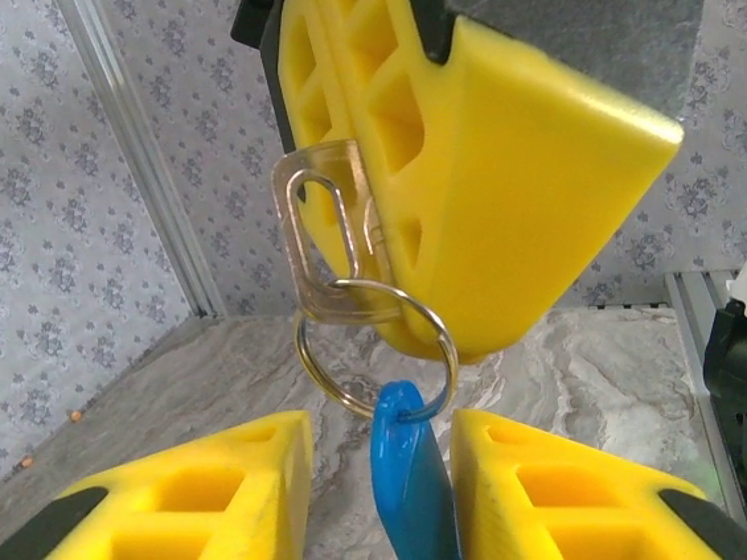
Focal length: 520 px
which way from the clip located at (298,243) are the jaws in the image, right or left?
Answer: right
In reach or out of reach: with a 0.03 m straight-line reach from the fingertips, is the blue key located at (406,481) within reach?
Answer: yes
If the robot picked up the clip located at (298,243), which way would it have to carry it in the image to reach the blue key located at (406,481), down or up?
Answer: down
